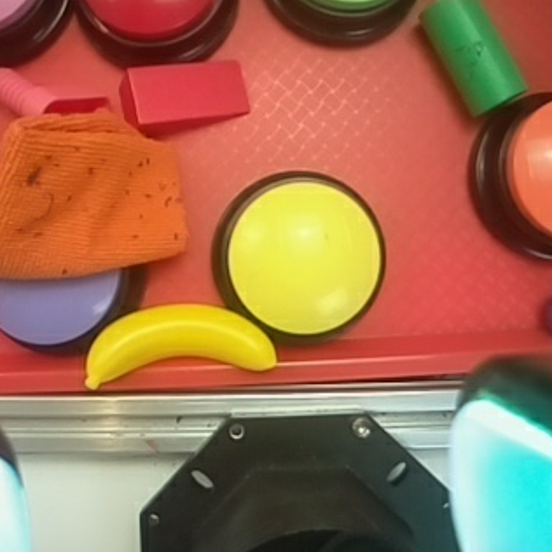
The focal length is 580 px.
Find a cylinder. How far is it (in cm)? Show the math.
Location: (472, 51)
Endpoints: (443, 66), (500, 35)
Size in the image = √((500 − 443)² + (66 − 35)²) = 65 px
Actual size ≈ 3.0 cm
Depth = focal length × actual size ÷ size in the image = 580 × 3.0 ÷ 65 = 26.8 cm
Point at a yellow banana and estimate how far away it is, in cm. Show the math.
Location: (179, 341)
Endpoints: (89, 351), (263, 332)
Size in the image = √((263 − 89)² + (351 − 332)²) = 175 px
Actual size ≈ 8.4 cm
Depth = focal length × actual size ÷ size in the image = 580 × 8.4 ÷ 175 = 27.8 cm
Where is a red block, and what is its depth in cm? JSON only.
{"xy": [182, 93], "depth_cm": 29.1}
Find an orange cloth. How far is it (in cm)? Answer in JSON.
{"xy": [75, 198], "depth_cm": 23.7}
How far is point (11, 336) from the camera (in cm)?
27.3
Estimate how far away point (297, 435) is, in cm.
27.5
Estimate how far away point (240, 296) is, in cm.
27.1
